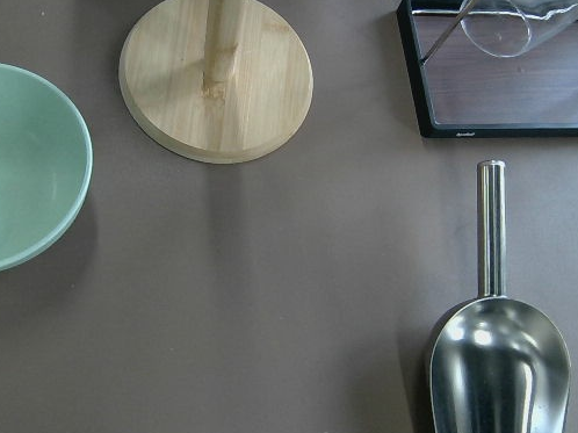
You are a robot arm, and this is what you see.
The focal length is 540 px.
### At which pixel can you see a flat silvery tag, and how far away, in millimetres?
Not found.

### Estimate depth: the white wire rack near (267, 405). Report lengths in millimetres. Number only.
Not visible.

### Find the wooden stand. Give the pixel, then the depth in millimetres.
(215, 77), 394 mm

